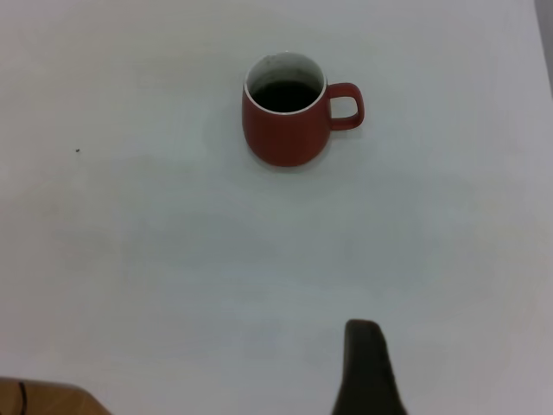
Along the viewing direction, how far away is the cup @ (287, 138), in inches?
20.3 inches.
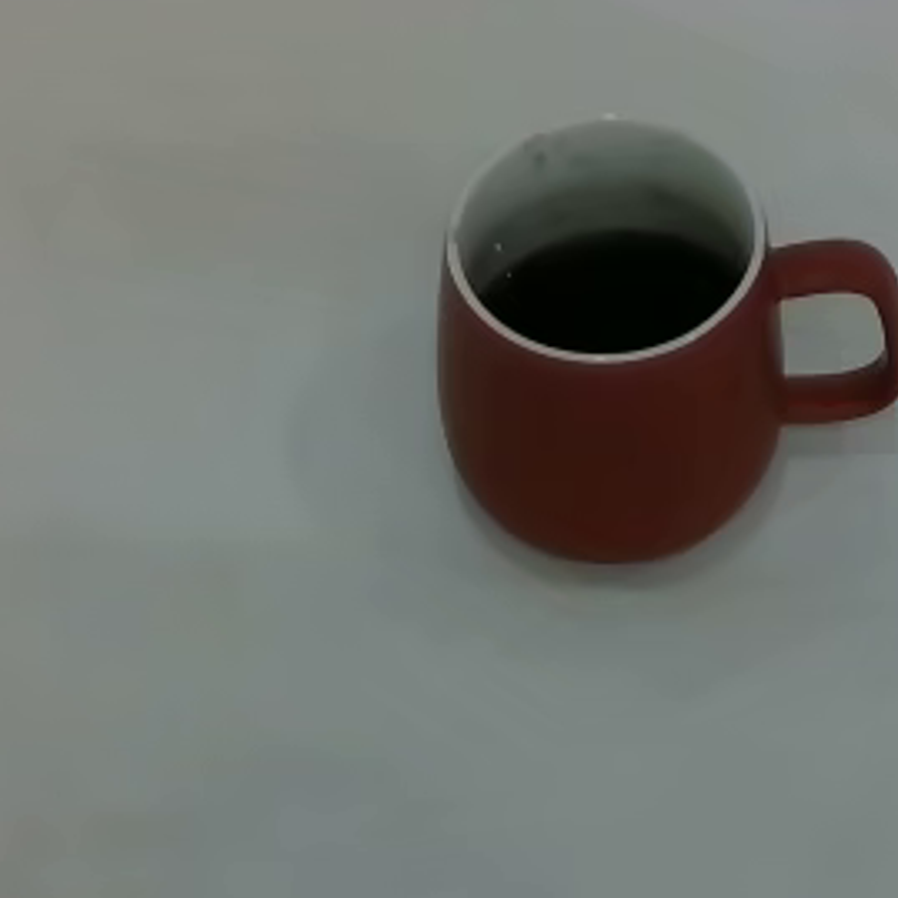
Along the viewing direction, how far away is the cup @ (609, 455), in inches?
20.3 inches.
